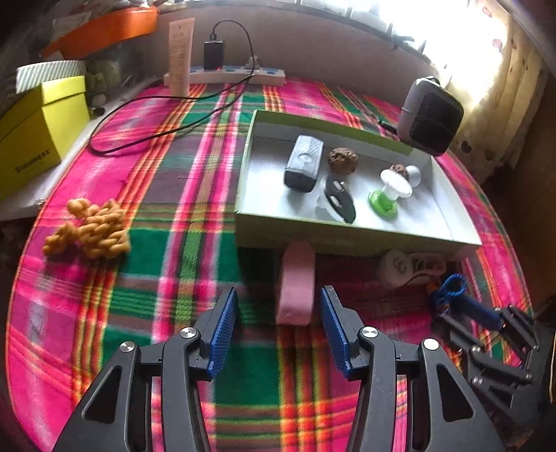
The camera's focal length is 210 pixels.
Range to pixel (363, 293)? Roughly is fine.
14 cm.
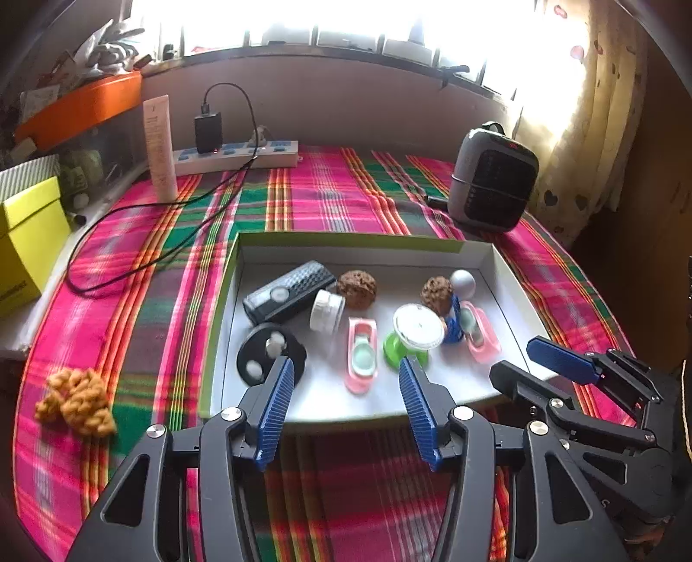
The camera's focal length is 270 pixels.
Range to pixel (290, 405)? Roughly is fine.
15 cm.
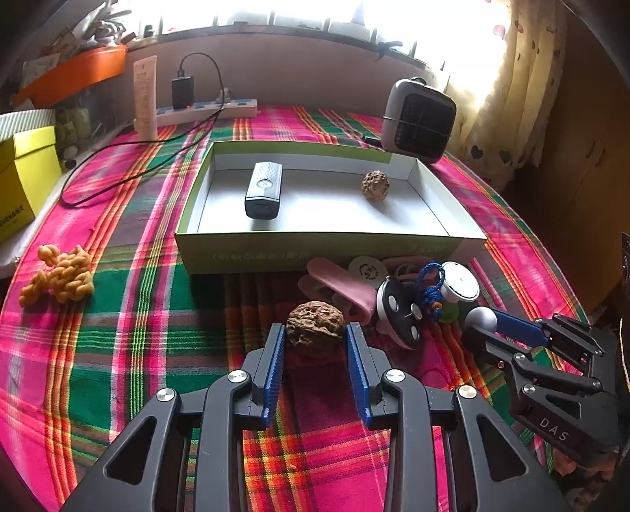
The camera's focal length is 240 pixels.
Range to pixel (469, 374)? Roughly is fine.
13 cm.
